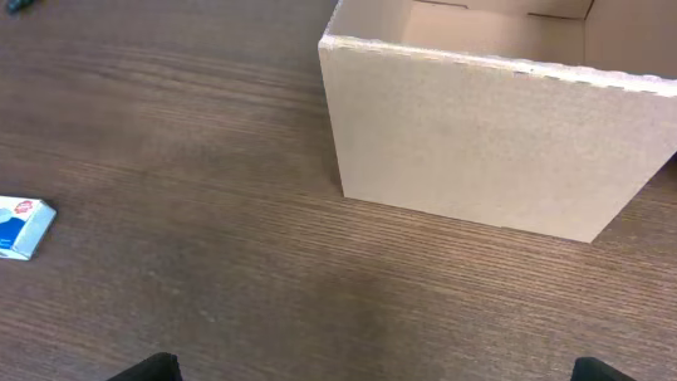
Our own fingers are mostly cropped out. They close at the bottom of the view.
Query: What's the distance from the claw tips to the small blue-and-white box at (x=16, y=219)?
Result: ~22.8 centimeters
